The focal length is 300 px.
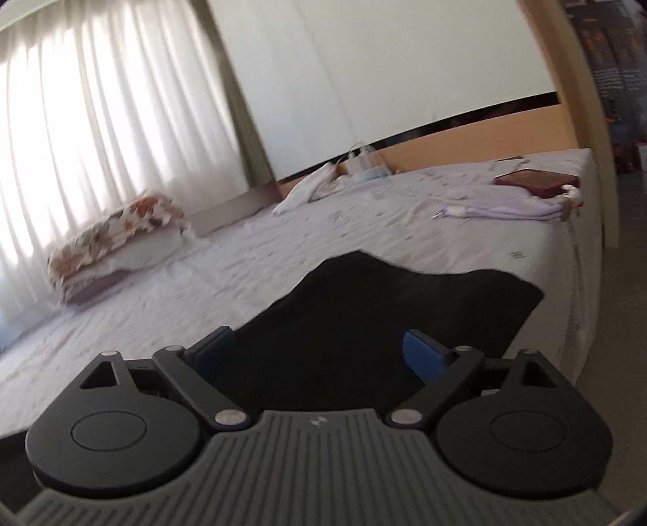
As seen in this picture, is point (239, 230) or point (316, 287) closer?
point (316, 287)

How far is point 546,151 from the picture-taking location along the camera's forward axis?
0.527 meters

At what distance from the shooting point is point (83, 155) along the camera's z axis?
1278mm

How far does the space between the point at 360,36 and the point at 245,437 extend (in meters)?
1.106

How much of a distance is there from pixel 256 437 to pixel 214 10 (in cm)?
227.0

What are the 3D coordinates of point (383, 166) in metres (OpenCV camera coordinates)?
(0.212, -0.305, 0.968)

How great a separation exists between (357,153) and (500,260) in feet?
3.121

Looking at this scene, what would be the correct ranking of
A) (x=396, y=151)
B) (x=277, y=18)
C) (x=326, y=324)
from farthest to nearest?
1. (x=277, y=18)
2. (x=396, y=151)
3. (x=326, y=324)

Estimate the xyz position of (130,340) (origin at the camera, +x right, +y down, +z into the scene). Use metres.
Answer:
(-0.310, 0.136, 0.410)

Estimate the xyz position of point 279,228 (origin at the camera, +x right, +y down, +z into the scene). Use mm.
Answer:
(-111, -79, 824)

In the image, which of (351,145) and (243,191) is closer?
(351,145)

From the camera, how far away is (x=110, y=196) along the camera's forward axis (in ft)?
4.580

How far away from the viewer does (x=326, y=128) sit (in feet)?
3.880

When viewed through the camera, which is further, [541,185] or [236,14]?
[236,14]

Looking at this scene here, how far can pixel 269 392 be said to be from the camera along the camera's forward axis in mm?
185

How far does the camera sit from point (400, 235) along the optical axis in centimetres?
38.0

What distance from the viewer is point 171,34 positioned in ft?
4.794

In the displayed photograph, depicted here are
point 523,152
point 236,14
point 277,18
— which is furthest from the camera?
point 236,14

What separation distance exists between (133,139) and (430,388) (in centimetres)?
194.0

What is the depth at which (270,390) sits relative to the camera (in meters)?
0.186

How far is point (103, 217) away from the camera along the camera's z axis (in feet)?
3.548

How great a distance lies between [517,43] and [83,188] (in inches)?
79.05

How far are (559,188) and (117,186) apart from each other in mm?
1882
